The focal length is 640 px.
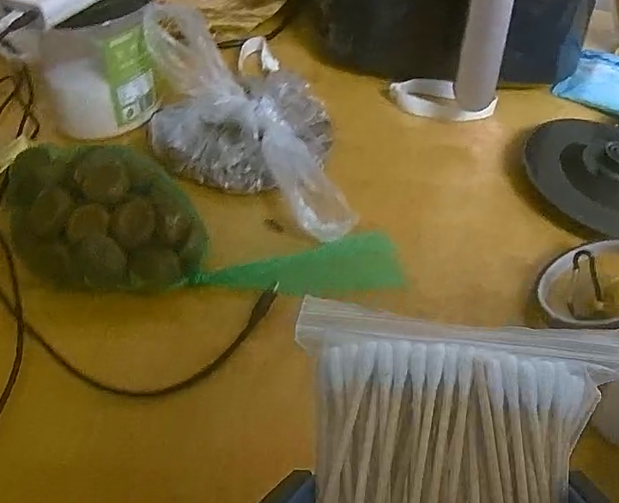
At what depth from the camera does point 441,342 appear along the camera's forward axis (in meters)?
0.132

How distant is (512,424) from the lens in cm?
12.1

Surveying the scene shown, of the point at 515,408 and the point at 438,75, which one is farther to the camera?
the point at 438,75

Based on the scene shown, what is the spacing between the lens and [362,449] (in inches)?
4.91

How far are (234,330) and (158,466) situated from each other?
8.6 centimetres

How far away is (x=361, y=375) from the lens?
13.0 cm

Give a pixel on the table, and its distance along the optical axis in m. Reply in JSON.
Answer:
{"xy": [101, 454], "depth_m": 0.284}

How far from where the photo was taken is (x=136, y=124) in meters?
0.459

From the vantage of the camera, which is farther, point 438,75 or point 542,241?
point 438,75

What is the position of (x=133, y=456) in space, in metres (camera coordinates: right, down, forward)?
(-0.087, 0.094, 0.283)

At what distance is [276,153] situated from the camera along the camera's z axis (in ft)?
1.306

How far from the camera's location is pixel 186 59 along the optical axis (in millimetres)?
423

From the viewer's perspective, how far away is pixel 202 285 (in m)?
0.357

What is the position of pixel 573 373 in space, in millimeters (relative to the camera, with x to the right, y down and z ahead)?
(56, 26, 125)

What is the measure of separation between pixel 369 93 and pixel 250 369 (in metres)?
0.274

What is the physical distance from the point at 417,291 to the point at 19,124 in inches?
13.73

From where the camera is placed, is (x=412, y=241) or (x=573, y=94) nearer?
(x=412, y=241)

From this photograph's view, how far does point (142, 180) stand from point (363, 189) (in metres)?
0.145
